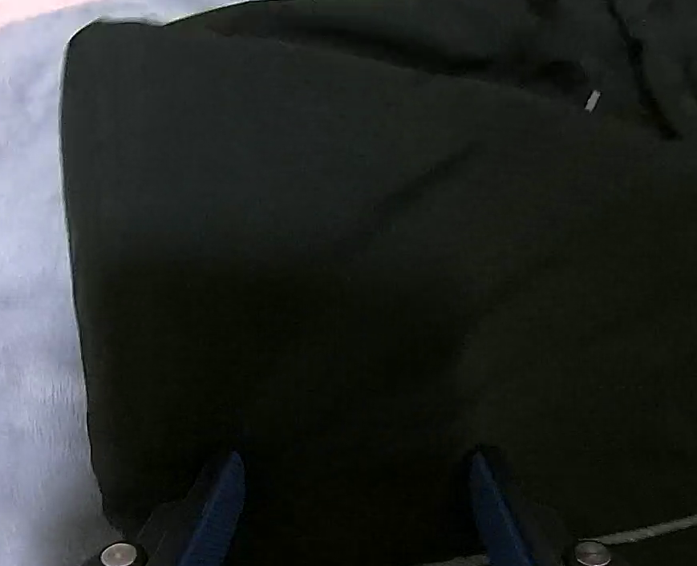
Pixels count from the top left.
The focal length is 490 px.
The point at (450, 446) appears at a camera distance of 11.6 cm.
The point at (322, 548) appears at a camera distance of 10.3 cm.
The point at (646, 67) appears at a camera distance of 17.9 cm.
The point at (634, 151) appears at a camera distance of 15.7 cm.
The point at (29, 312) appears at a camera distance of 12.6 cm.
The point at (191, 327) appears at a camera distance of 11.5 cm.
